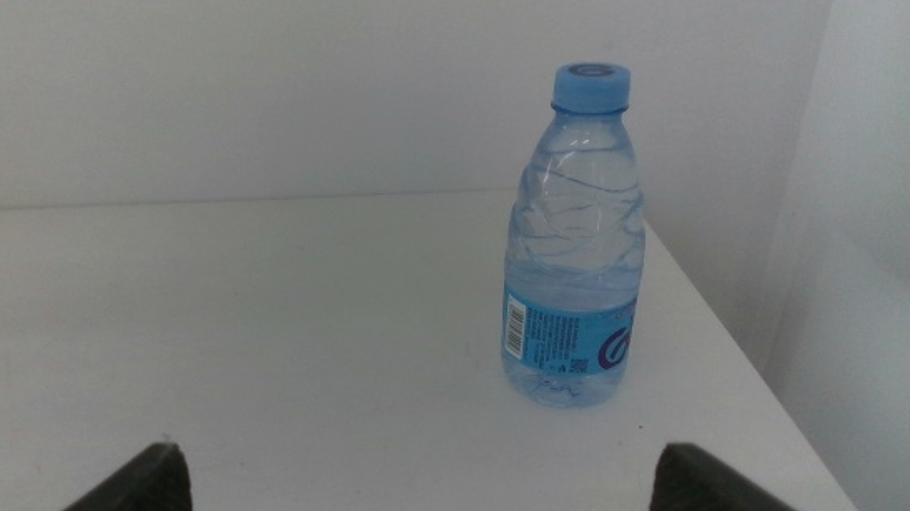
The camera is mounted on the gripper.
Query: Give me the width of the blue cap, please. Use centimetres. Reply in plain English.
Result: For the blue cap, the width is 3.0 cm.
